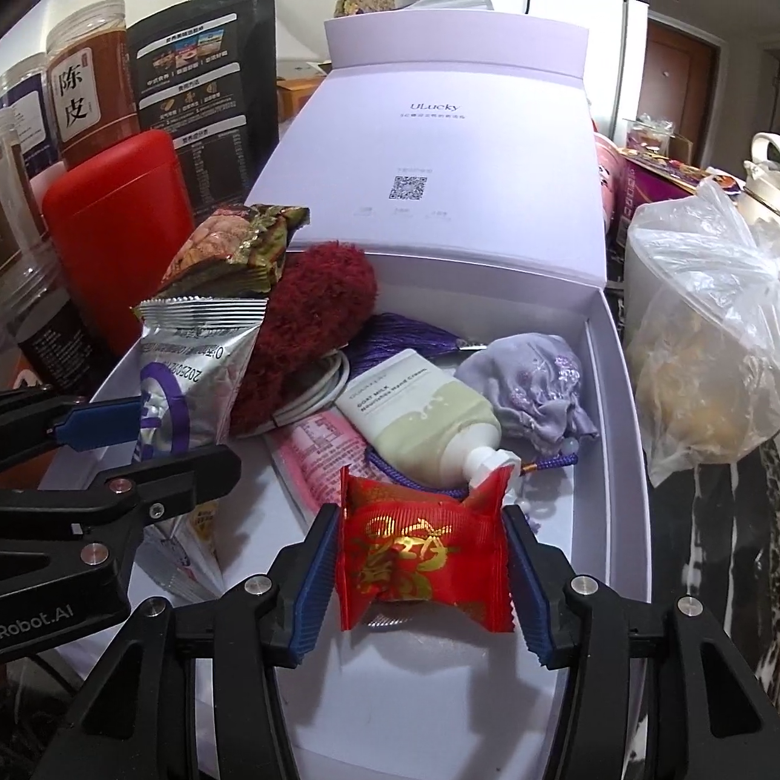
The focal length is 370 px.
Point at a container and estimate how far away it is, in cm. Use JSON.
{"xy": [725, 338], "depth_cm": 11.0}
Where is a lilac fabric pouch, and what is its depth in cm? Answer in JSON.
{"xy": [531, 381], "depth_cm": 14.7}
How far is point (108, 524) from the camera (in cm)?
6.5
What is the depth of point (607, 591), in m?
0.07
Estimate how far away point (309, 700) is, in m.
0.10
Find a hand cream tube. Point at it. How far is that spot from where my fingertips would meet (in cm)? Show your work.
Where the fingertips would meet: at (423, 516), depth ≈ 12.9 cm
Hand cream tube: at (421, 417), depth ≈ 15.4 cm
Ahead = object depth - fingertip depth = 15.4 - 12.9 = 2.5 cm
Right of the fingertips ≈ 0.0 cm
Down from the fingertips ≈ -3.5 cm
Distance = √(ahead² + right² + down²) = √(2.5² + 0.0² + (-3.5)²) = 4.3 cm
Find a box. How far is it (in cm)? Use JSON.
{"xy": [616, 387], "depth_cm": 13.3}
